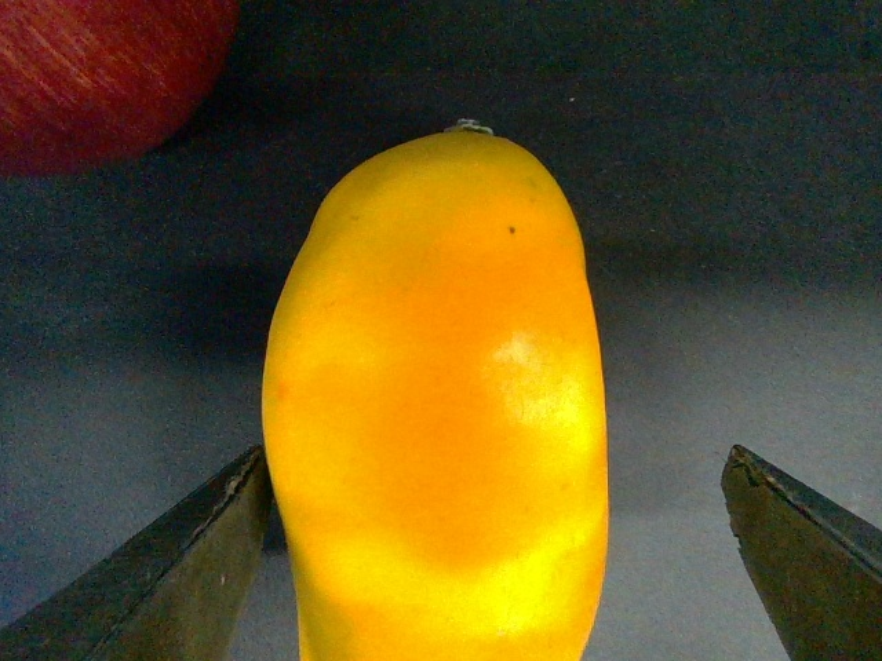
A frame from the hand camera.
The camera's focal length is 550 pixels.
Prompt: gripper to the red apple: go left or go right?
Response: left

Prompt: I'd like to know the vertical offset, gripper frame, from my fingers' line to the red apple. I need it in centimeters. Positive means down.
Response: -6.3

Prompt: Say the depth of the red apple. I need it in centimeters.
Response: 8.2

